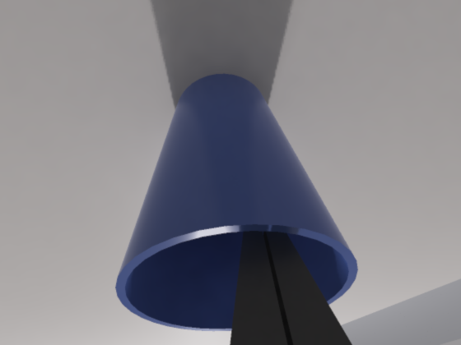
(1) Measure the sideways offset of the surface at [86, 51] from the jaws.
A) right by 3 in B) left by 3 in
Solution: B) left by 3 in
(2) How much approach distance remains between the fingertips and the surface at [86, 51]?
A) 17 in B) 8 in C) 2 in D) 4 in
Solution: D) 4 in
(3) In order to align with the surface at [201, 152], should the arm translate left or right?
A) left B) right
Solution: A) left
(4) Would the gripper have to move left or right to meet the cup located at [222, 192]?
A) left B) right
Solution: A) left
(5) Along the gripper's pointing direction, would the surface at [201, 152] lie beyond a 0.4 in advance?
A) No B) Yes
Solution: B) Yes
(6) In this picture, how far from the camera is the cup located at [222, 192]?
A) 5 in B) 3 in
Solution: B) 3 in
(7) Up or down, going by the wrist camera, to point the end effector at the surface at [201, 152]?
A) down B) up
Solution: B) up
